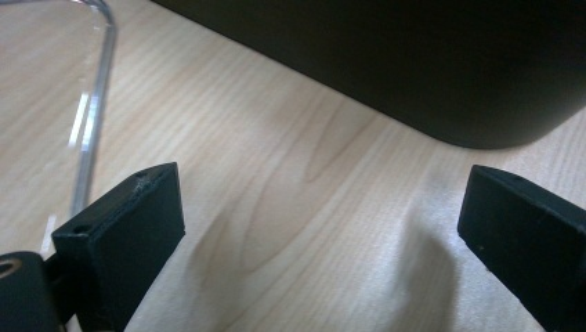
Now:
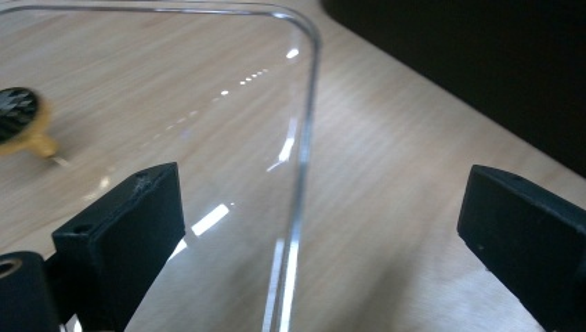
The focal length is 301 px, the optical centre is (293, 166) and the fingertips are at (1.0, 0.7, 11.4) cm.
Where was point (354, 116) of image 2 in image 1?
[154, 102]
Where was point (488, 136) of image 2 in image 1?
[302, 94]
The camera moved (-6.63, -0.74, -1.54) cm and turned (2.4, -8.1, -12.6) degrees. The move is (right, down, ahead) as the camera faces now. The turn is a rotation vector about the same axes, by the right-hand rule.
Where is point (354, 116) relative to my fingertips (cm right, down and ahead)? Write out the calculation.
Same point in image 1: (154, 102)
Lens distortion: small
Without the rotation = (154, 102) rotated by (-2.4, 8.1, 12.6) degrees = (218, 95)
Parallax in x = 218 − 354 = -136 px
Pixels from centre = 218 − 293 = -75 px
Depth = (focal length × move right − pixels from centre × move ahead) ÷ parallax = (301 × (-6.63) − (-75) × (-1.54)) ÷ (-136) = (-1995.63 − 115.5) ÷ (-136) = -2111.13 ÷ (-136) = 15.5 cm
Right of the camera = (x − centre x) × depth ÷ focal length = (354 − 293) × 15.5 ÷ 301 = 3.1 cm
Down from the camera = (y − centre y) × depth ÷ focal length = (116 − 166) × 15.5 ÷ 301 = -2.6 cm
From the fingertips = (right, down, depth) − fingertips = (3.1, -2.6, 15.5) − (1.0, 0.7, 11.4) = (2.1, -3.3, 4.1) cm
Would the fingertips close on that exact spot? no
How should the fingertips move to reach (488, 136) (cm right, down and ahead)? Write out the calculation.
Same point in image 1: (302, 94)
Lens distortion: small
Without the rotation = (302, 94) rotated by (-2.4, 8.1, 12.6) degrees = (359, 114)
Parallax in x = 359 − 488 = -129 px
Pixels from centre = 359 − 293 = 66 px
Depth = (focal length × move right − pixels from centre × move ahead) ÷ parallax = (301 × (-6.63) − 66 × (-1.54)) ÷ (-129) = (-1995.63 − (-101.64)) ÷ (-129) = -1893.99 ÷ (-129) = 14.7 cm
Right of the camera = (x − centre x) × depth ÷ focal length = (488 − 293) × 14.7 ÷ 301 = 9.5 cm
Down from the camera = (y − centre y) × depth ÷ focal length = (136 − 166) × 14.7 ÷ 301 = -1.5 cm
From the fingertips = (right, down, depth) − fingertips = (9.5, -1.5, 14.7) − (1.0, 0.7, 11.4) = (8.5, -2.2, 3.3) cm
Would the fingertips close on that exact spot? no
